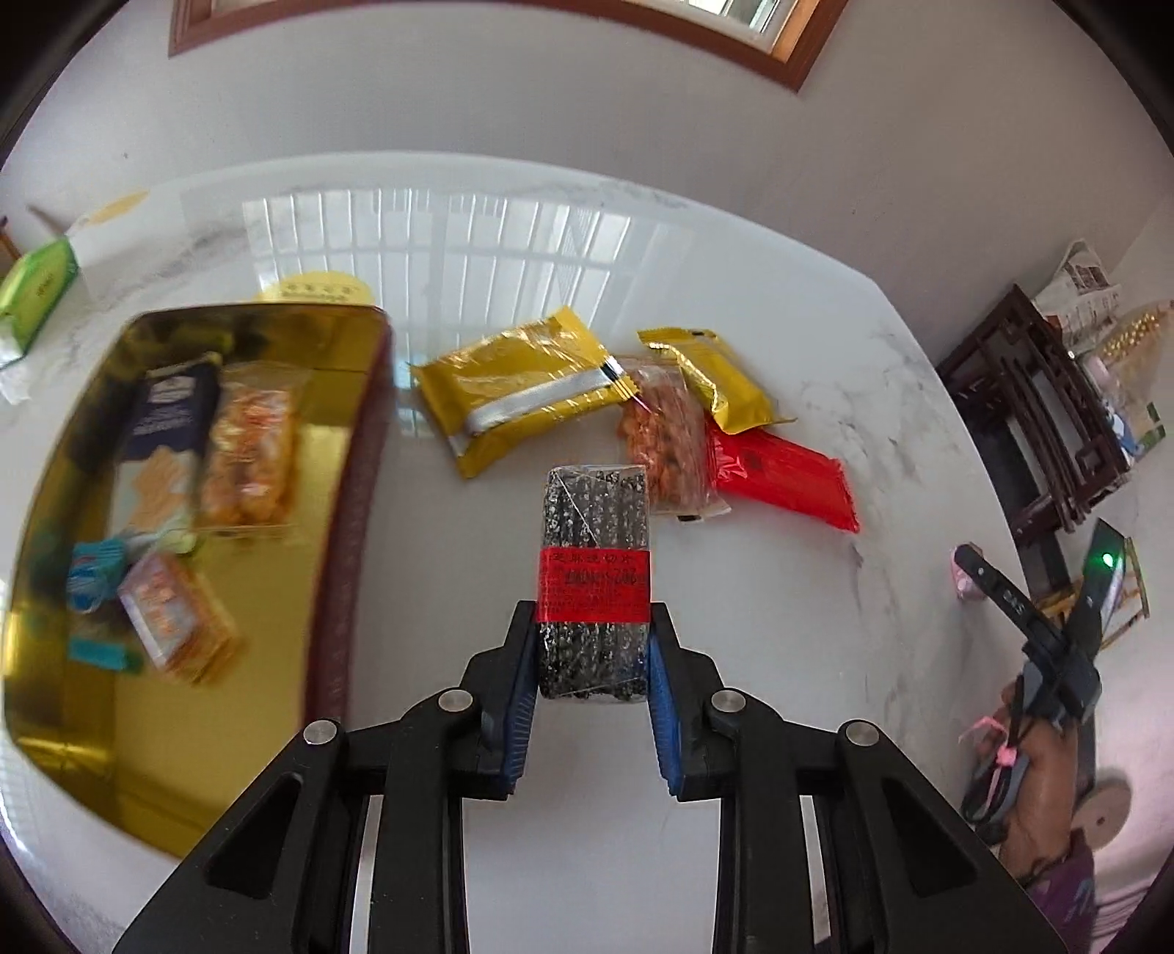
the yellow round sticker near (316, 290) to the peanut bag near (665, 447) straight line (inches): 10
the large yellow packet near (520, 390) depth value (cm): 21
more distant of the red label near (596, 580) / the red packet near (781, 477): red packet
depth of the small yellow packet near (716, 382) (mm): 254
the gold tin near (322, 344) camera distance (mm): 191
